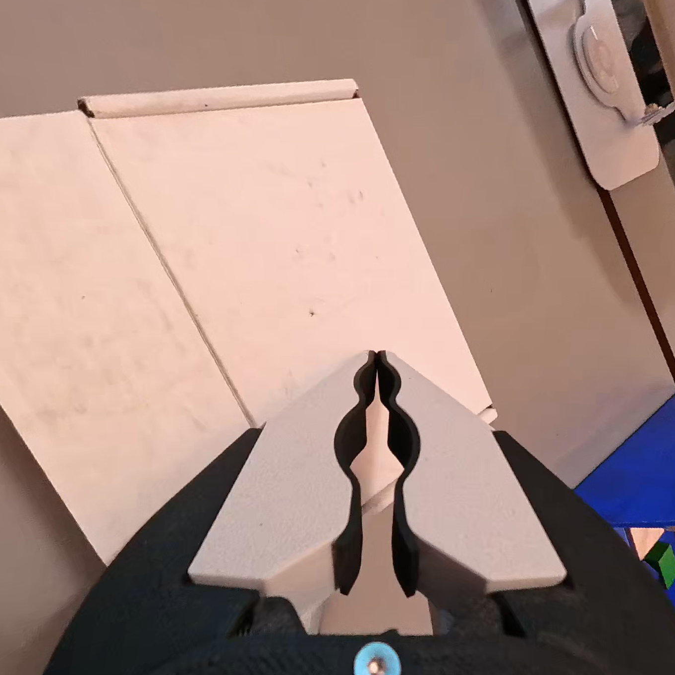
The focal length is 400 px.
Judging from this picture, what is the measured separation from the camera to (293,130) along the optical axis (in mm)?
163

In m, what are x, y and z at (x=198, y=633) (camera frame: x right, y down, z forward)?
(-0.019, 0.042, 0.053)

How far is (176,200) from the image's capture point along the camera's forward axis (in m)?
0.138

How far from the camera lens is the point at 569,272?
32.5cm

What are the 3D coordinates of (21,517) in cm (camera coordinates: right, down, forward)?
(-10.7, 6.3, 14.1)

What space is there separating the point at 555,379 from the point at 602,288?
0.118m

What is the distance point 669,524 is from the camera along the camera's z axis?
0.183 m

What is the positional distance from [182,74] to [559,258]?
0.926 ft

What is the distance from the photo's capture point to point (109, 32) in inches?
7.79

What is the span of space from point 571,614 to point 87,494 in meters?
0.117

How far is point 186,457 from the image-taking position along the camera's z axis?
0.396ft

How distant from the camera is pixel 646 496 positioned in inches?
8.52

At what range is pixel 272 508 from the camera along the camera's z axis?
73 mm

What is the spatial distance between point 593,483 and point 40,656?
321 mm

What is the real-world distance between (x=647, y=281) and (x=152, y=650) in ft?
1.612

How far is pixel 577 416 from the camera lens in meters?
0.292

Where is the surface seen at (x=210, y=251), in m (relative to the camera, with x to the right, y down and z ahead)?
(-0.039, -0.025, 0.138)
